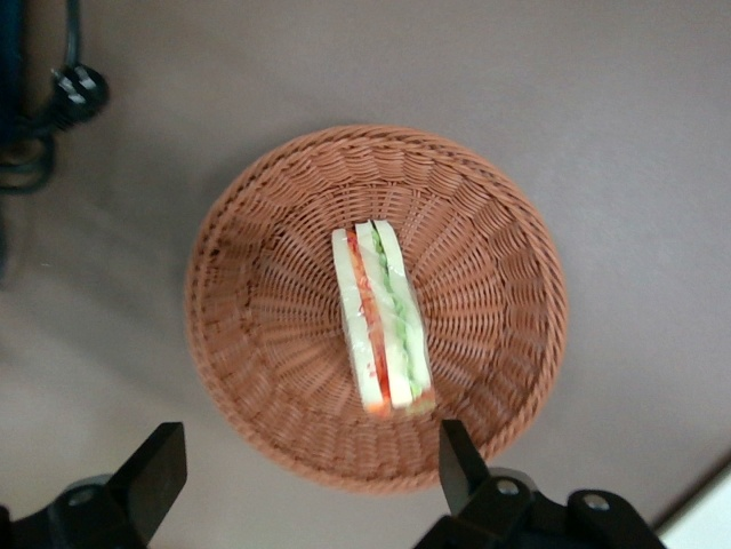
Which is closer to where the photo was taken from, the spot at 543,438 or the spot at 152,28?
the spot at 152,28
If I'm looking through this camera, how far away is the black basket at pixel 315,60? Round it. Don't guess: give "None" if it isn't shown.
None
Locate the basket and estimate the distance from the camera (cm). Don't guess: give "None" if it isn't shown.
267,376, 40 centimetres
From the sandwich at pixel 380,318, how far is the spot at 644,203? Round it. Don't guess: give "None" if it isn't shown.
24 centimetres
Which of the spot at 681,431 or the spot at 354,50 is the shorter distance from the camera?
the spot at 354,50
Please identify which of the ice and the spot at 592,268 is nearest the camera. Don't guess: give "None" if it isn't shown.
None
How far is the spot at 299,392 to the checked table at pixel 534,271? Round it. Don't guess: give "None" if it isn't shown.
None
